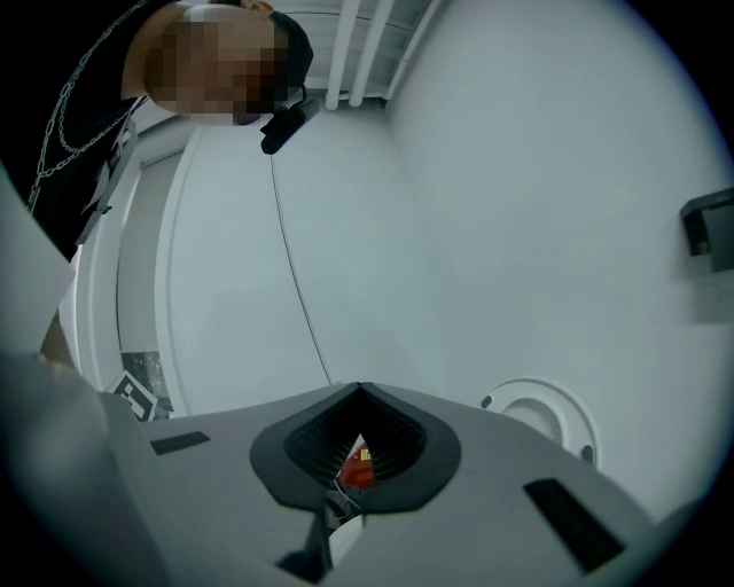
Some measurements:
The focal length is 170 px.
[INFO] point column 458, row 302 → point column 220, row 256 length (cm): 117.2
[INFO] straight-line distance point column 358, row 458 to point column 393, row 294 (cm): 73.8
[INFO] point column 358, row 458 depth (cm): 52.0
[INFO] sensor-to-point column 458, row 302 distance (cm): 76.9
[INFO] distance from camera to point column 318, row 226 (cm): 81.0
[INFO] nearer the camera, point column 326, row 416 or point column 383, row 158: point column 326, row 416
[INFO] point column 393, row 294 camera range (cm): 86.3
[INFO] point column 220, row 256 distance to camera (cm): 69.1
